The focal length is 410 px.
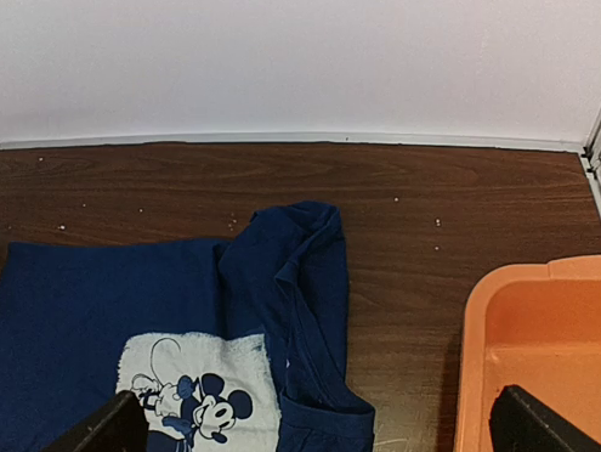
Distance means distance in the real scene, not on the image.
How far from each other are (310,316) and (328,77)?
31.0 cm

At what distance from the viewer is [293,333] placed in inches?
15.37

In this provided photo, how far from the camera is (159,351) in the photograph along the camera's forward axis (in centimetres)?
41.1

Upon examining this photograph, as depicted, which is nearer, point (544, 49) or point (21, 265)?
point (544, 49)

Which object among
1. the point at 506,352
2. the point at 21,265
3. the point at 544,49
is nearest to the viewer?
the point at 506,352

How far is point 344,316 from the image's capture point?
40.0 cm

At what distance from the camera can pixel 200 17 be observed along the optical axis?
471mm

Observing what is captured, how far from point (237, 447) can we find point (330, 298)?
0.172 m

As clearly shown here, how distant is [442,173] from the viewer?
1.652ft

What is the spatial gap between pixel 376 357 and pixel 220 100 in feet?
1.360

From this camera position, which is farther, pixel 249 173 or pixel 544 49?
pixel 249 173

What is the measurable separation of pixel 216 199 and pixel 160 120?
203mm

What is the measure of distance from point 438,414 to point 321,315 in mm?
149

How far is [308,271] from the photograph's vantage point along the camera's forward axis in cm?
41.5

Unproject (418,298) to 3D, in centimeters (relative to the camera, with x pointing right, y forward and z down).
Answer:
(12.1, 41.1, 7.6)

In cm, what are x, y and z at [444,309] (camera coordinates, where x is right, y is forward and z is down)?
(14.6, 39.8, 8.6)

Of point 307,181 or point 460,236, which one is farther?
point 307,181

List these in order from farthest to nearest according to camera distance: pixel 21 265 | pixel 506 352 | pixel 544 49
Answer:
pixel 21 265 → pixel 544 49 → pixel 506 352

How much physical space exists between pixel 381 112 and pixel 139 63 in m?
0.361

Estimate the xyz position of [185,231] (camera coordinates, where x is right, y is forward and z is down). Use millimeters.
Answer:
(-146, 509, 8)

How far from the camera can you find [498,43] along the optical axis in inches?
16.74

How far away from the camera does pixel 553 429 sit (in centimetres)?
6.5

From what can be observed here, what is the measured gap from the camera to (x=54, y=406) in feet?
1.255
